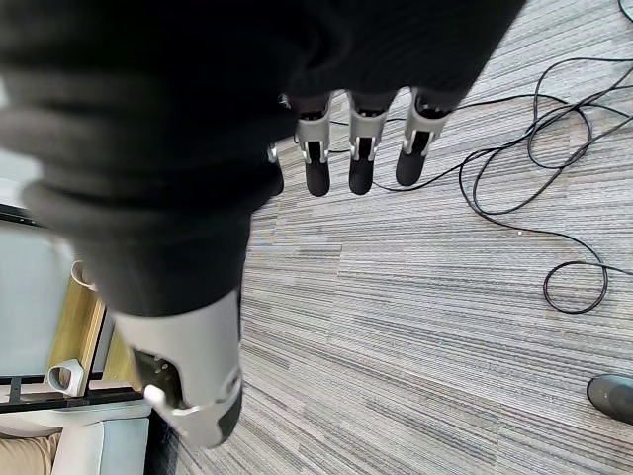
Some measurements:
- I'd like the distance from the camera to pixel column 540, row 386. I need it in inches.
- Roughly 21.3 in from the viewpoint.
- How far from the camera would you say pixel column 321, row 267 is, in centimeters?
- Roughly 99.0 cm from the viewpoint.
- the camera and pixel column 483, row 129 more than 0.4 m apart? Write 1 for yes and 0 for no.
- 1
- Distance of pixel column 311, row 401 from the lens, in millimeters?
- 910 mm or so.
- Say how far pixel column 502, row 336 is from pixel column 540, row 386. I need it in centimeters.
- It comes to 9.5 cm.
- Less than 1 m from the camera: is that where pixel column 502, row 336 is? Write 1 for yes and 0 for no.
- 1
